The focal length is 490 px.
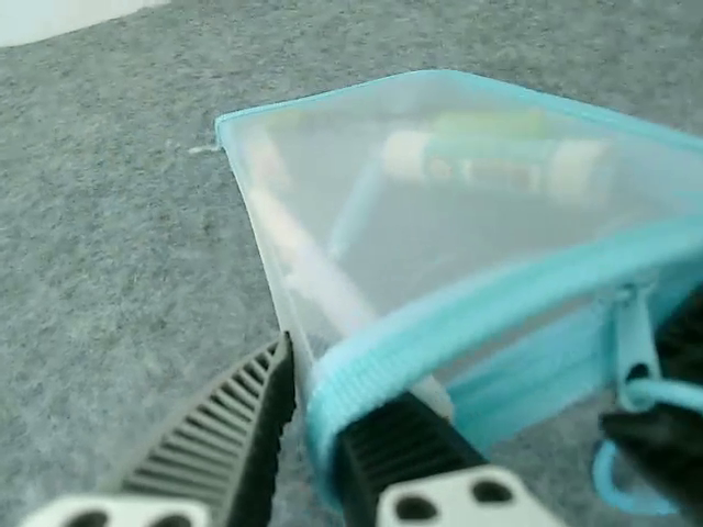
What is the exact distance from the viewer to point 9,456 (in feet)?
0.595

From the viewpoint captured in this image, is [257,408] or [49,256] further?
[49,256]

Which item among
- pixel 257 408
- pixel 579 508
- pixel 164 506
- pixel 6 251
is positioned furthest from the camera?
pixel 6 251

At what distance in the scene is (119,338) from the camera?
0.202 metres

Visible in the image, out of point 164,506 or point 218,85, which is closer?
point 164,506

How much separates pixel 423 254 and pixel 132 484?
0.430 ft

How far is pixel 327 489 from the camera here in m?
0.100

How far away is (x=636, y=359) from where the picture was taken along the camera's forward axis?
0.116 meters

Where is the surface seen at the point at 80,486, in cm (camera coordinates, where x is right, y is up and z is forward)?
(-9.5, -7.6, 17.3)

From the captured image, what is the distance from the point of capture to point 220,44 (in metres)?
0.320

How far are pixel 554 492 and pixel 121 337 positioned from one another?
169 millimetres

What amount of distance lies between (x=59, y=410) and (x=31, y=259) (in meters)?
0.081

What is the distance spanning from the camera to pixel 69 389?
191mm

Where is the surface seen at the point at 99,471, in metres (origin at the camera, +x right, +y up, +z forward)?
(-0.089, -0.071, 0.175)

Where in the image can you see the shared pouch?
[439, 220]

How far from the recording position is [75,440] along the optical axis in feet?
0.595

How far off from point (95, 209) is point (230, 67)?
124 millimetres

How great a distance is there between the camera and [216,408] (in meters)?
0.095
